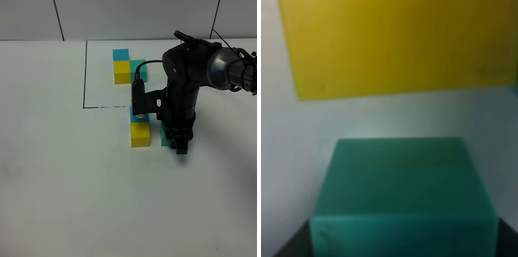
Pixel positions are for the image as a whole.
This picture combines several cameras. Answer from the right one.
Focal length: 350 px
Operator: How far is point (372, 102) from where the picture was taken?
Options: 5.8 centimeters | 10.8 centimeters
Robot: 10.8 centimeters
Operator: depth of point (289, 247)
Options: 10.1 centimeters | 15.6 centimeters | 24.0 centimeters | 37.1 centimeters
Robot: 10.1 centimeters
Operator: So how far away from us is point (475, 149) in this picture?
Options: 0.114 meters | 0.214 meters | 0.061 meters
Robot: 0.114 meters
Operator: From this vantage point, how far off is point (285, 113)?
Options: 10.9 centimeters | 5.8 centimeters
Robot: 10.9 centimeters
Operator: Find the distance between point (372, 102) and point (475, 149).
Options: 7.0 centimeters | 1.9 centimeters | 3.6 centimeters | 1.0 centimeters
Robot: 3.6 centimeters
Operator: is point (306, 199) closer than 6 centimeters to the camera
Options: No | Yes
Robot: No
